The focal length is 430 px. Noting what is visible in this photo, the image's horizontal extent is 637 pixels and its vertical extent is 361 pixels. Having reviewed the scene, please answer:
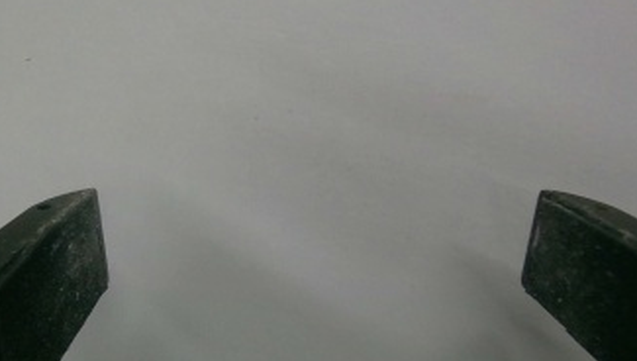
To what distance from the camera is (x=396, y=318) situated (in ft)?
0.342

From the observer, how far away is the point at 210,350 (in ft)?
0.326

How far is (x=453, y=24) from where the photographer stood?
146mm

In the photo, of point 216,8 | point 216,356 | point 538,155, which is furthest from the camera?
point 216,8

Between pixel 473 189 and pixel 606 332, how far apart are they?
1.94 inches

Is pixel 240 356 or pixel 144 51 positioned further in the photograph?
pixel 144 51

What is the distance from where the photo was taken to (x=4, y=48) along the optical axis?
0.143 m

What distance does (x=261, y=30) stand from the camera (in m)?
0.145

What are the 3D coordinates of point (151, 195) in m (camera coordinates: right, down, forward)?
(-0.047, 0.004, 0.115)

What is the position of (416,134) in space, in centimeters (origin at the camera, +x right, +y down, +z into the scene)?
(2.8, -1.3, 12.7)

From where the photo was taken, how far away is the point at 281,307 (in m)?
0.104

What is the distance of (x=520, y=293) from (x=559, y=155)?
0.139 ft

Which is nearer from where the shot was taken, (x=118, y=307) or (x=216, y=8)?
(x=118, y=307)

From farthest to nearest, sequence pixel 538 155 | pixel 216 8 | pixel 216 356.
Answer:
pixel 216 8 > pixel 538 155 > pixel 216 356

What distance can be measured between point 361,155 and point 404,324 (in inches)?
1.84

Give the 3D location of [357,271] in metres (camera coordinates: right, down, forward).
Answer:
(0.010, 0.023, 0.109)

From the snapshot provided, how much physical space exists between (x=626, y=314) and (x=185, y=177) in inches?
3.96

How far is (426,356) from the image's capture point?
0.101 metres

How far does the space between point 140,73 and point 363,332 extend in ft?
0.345

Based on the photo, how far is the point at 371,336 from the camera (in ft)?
0.336

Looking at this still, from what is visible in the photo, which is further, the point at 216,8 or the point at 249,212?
the point at 216,8

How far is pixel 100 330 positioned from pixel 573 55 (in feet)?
0.520

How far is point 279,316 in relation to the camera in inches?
4.07
